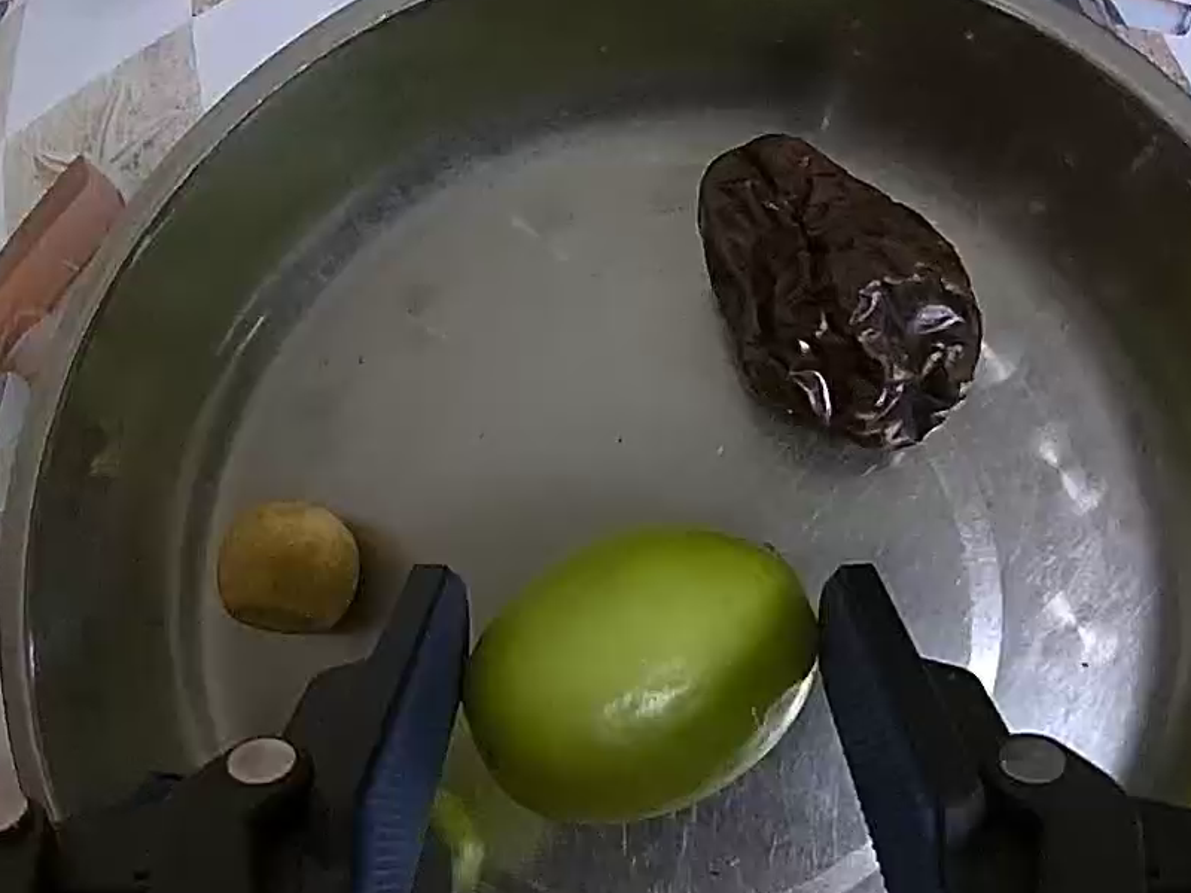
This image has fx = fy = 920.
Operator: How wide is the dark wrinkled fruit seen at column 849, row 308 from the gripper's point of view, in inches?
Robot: 1.4in
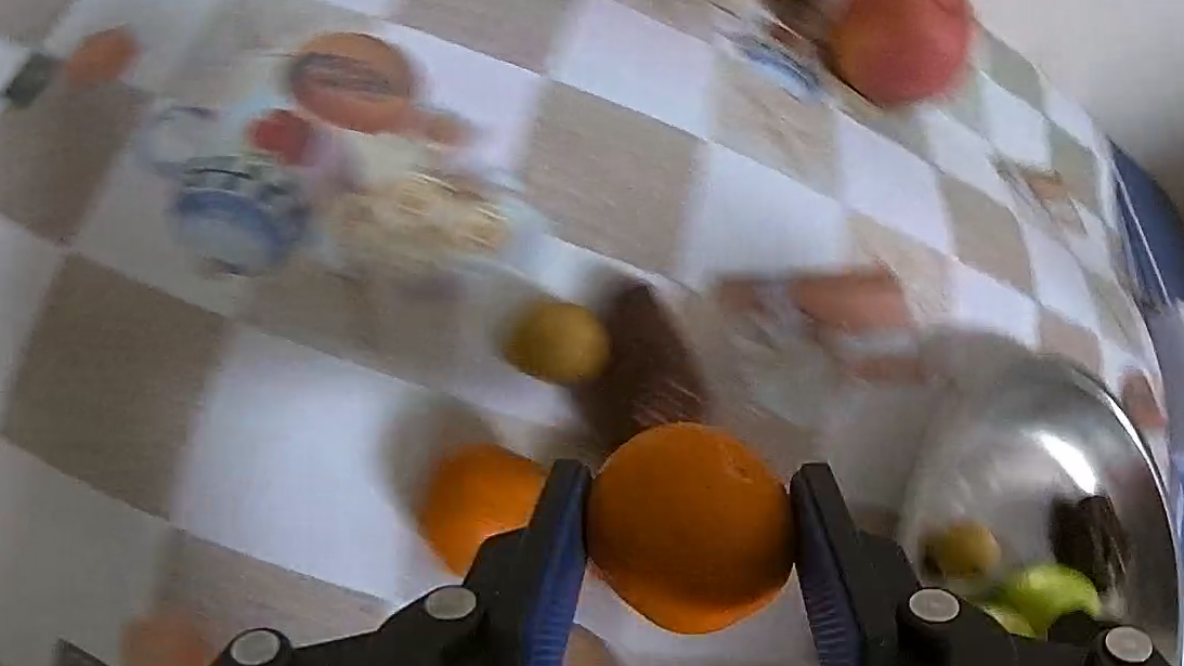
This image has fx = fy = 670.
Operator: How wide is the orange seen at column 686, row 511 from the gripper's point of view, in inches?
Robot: 1.3in
